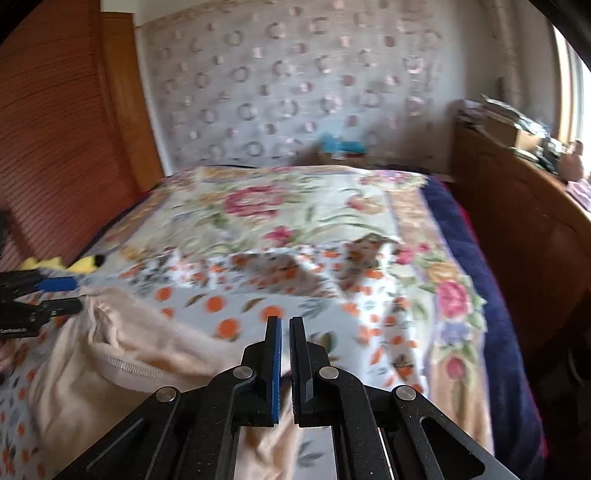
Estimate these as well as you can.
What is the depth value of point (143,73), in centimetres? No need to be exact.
145 cm

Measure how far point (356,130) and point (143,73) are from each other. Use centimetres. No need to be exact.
180 cm

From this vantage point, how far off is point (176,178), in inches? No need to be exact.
51 in

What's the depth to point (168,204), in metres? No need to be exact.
1.07 m

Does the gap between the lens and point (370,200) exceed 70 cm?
yes

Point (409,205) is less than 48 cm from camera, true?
no

